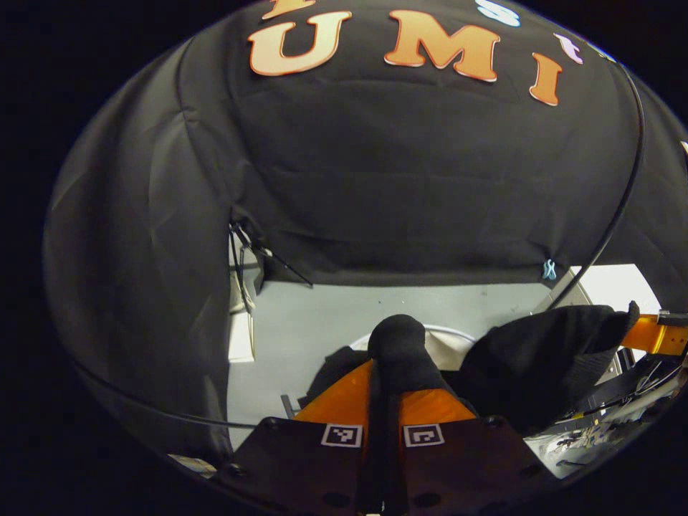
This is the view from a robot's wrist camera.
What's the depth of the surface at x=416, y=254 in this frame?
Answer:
1046 mm
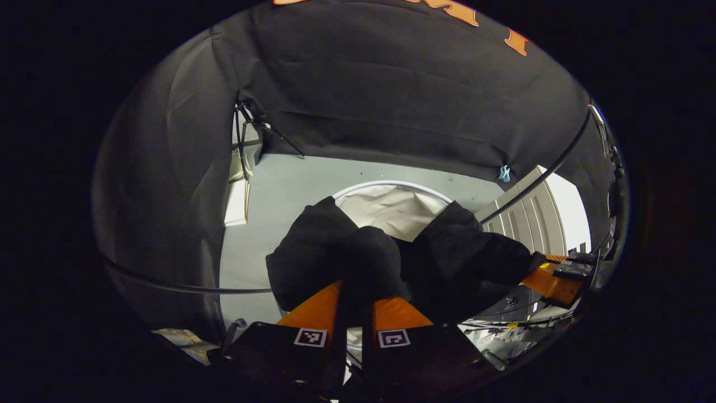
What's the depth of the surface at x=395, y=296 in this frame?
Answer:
113 mm
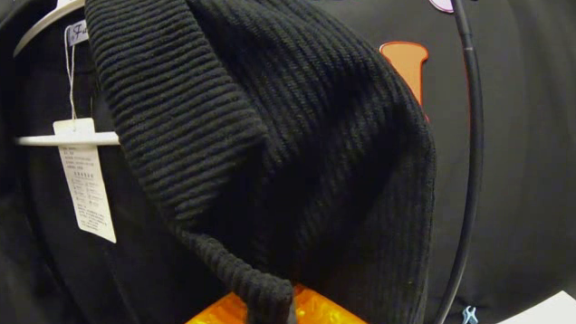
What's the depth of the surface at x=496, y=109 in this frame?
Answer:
864 mm
